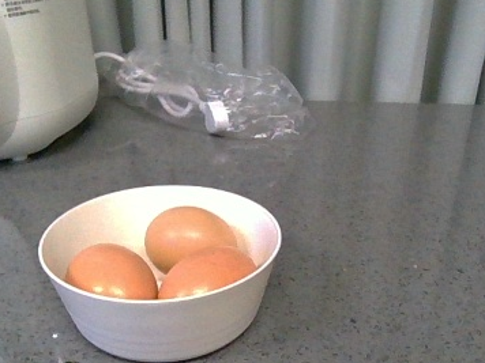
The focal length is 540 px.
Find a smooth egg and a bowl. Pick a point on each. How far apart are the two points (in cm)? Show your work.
Smooth egg: pixel (106, 268), depth: about 25.5 cm
Bowl: pixel (157, 329), depth: about 23.4 cm
Offset in the image plane: about 3.8 cm
Depth offset = 25.5 - 23.4 = 2.1 cm
Total distance = sqrt(offset in the image plane^2 + depth offset^2) = sqrt(3.8^2 + 2.1^2) = 4.3 cm
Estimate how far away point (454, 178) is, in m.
0.471
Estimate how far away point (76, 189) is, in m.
0.433
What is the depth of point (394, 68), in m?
0.677
